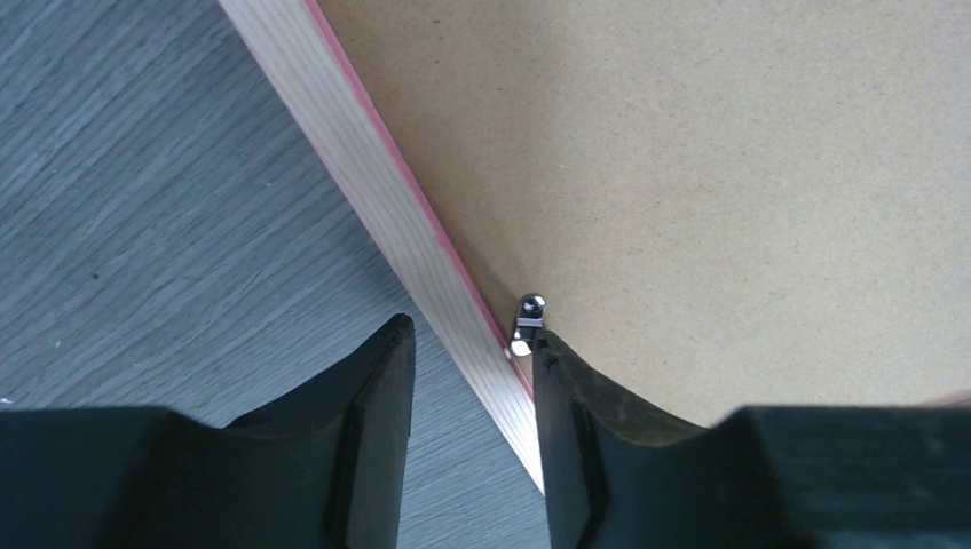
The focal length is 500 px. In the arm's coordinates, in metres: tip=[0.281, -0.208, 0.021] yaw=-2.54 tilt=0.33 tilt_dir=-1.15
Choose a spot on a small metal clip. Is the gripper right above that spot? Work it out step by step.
Small metal clip: pixel (530, 321)
Where the gripper would land: (475, 336)
Gap right in the image ~ 0.016 m
Gap up in the image ~ 0.006 m
Image right, in the arm's axes = (cos(yaw), sin(yaw)) = (cos(-2.54), sin(-2.54)) = (-0.824, -0.566)
Image up, in the arm's axes = (-sin(yaw), cos(yaw)) = (0.566, -0.824)
Move = gap right * image right + gap up * image up = 0.016 * (-0.824, -0.566) + 0.006 * (0.566, -0.824) = (-0.010, -0.014) m
Target = tip + move = (0.281, -0.208) + (-0.010, -0.014) = (0.271, -0.222) m
Length of the move = sqrt((-0.010)**2 + (-0.014)**2) = 0.017 m
Lined up (within 0.02 m)? 0.017 < 0.02, so yes
